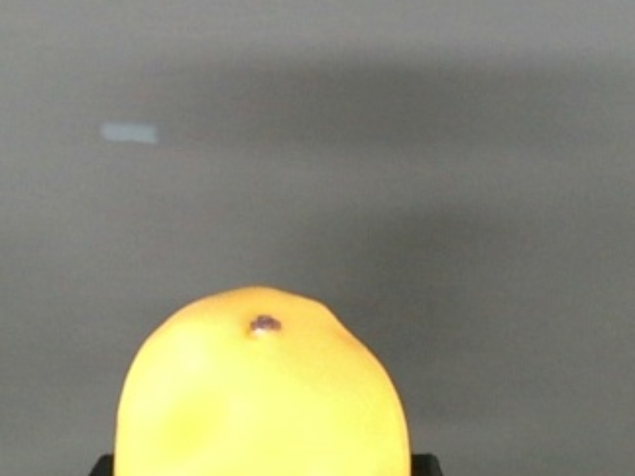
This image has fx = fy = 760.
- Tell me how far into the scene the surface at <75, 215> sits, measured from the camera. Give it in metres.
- About 0.268 m.
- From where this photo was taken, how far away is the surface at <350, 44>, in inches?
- About 10.1 in.
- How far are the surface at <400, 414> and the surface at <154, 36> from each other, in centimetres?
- About 15.8 cm.
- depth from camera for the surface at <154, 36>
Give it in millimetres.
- About 249 mm.
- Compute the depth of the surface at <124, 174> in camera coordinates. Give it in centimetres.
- About 26.5 cm.
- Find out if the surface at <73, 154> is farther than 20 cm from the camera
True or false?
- True.
